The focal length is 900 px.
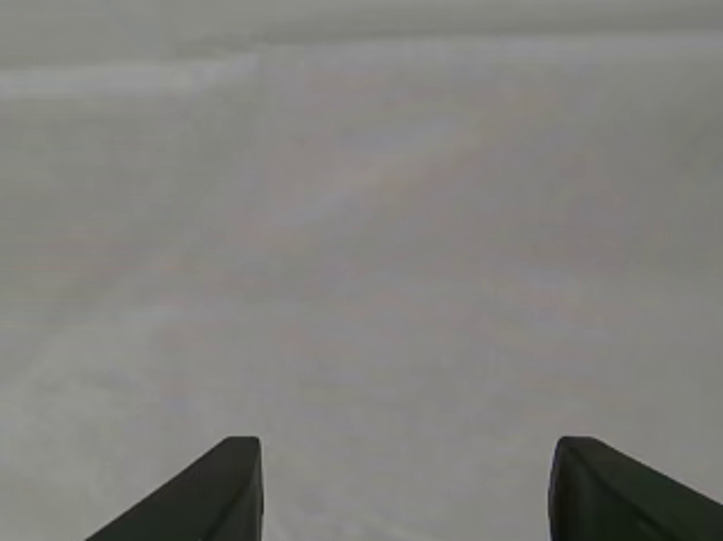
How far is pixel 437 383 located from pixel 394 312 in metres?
0.03

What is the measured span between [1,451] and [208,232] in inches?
3.91

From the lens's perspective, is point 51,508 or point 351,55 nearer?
point 51,508

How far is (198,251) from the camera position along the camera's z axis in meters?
0.30

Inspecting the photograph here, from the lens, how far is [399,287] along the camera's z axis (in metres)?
0.30

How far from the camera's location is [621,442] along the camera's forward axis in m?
0.28

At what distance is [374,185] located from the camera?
0.30 m

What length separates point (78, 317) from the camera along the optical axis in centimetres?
29.7

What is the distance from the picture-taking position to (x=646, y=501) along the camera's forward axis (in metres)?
0.08

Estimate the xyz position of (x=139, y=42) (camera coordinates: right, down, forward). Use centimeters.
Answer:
(-8.0, -8.1, 32.1)

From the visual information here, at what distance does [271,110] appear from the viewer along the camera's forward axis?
31.3 centimetres

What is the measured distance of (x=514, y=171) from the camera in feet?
1.00

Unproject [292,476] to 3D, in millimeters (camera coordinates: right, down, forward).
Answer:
(-22, 65, 280)

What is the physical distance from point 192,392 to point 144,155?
8.5 centimetres

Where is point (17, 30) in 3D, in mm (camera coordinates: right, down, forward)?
(-126, -87, 324)

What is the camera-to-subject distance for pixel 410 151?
0.31 meters

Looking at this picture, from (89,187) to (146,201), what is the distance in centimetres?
2.1

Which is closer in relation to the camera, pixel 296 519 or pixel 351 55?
pixel 296 519

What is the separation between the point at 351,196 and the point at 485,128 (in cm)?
5.1

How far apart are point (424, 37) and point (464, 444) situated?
141 millimetres
